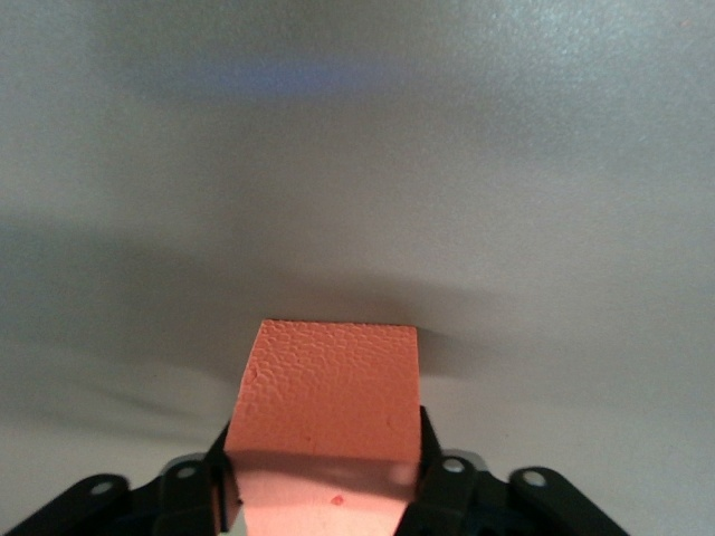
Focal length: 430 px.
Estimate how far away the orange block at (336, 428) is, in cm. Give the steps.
Real span ≈ 5.5 cm
Edges: (229, 428), (419, 428)
Span in the image = 419 − 229 = 190 px
Distance from the camera = focal length × real span / span in the image = 430 × 5.5 / 190 = 12.4 cm
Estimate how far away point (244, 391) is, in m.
0.134
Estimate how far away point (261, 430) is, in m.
0.124
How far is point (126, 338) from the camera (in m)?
0.177
